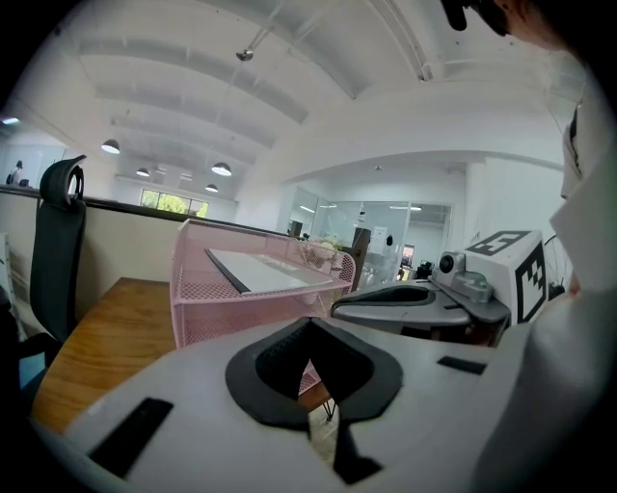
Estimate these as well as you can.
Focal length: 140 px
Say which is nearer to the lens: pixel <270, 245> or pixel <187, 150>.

Measured from the camera, the closer of pixel <270, 245> and pixel <187, 150> is pixel <270, 245>.

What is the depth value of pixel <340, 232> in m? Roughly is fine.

Pixel <340, 232> is at a depth of 4.1 m.

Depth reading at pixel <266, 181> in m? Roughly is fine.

The image puts pixel <266, 181> at a depth of 3.6 m.

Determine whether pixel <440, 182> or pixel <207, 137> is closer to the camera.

From the camera's viewpoint, the closer of pixel <440, 182> and pixel <207, 137> is pixel <440, 182>.

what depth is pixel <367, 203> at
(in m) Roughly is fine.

Pixel <367, 203> has a depth from the camera of 3.6 m.

